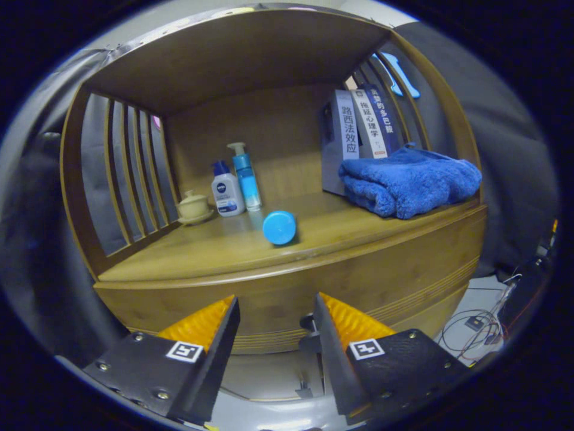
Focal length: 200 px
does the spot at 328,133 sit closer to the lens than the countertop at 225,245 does Nope
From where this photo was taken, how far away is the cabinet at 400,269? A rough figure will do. 0.16 m
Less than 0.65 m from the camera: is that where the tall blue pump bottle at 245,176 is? Yep
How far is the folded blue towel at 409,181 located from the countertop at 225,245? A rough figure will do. 0.22 m
